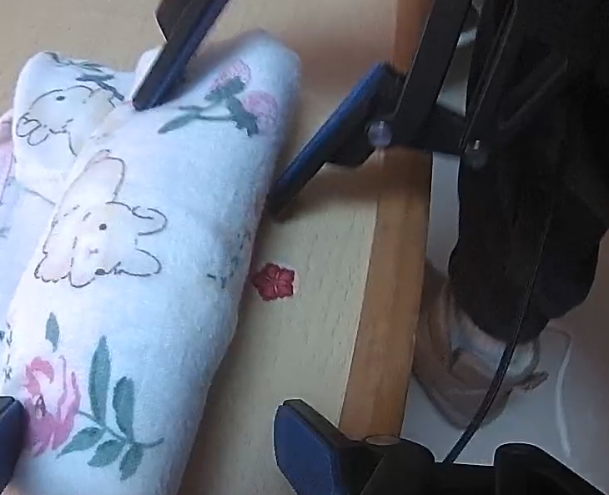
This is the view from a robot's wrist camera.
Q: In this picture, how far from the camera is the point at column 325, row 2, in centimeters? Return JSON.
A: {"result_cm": 27.9}
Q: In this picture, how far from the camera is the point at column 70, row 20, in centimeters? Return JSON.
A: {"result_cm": 26.2}
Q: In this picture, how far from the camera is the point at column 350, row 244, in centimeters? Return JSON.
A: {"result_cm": 20.2}
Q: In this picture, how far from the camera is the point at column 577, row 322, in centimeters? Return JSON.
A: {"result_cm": 74.0}
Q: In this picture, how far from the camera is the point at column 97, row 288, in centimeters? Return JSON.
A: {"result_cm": 13.6}
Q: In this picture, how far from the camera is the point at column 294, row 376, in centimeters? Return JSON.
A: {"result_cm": 17.7}
